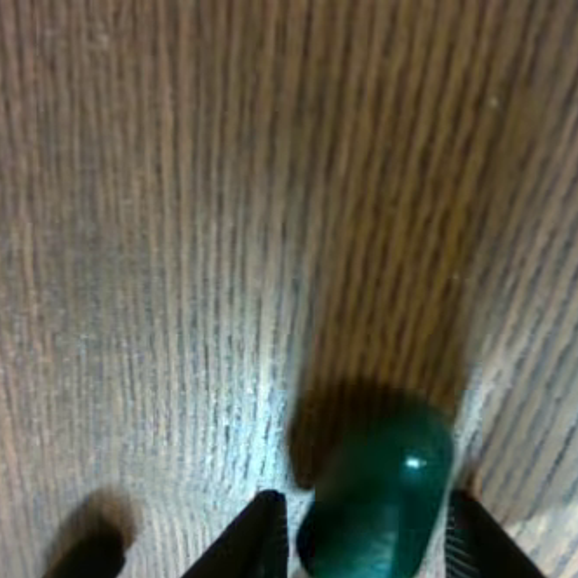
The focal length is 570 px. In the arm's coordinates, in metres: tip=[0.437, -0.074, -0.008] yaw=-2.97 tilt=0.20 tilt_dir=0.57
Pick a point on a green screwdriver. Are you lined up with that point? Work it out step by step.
Green screwdriver: at (375, 497)
Spot straight below the gripper: (364, 518)
Offset right in the picture ≈ 0.003 m
Offset up in the picture ≈ 0.011 m
Picture right, in the arm's axes = (cos(yaw), sin(yaw)) = (cos(-2.97), sin(-2.97)) = (-0.985, -0.171)
Picture up, in the arm's axes = (-sin(yaw), cos(yaw)) = (0.171, -0.985)
Move = offset right × picture right + offset up × picture up = 0.003 × (-0.985, -0.171) + 0.011 × (0.171, -0.985) = (-0.001, -0.011) m
Target = tip + move = (0.437, -0.074) + (-0.001, -0.011) = (0.436, -0.085) m
Length of the move = √((-0.001)² + (-0.011)²) = 0.011 m
Lined up (within 0.02 m)? 0.011 < 0.02, so yes
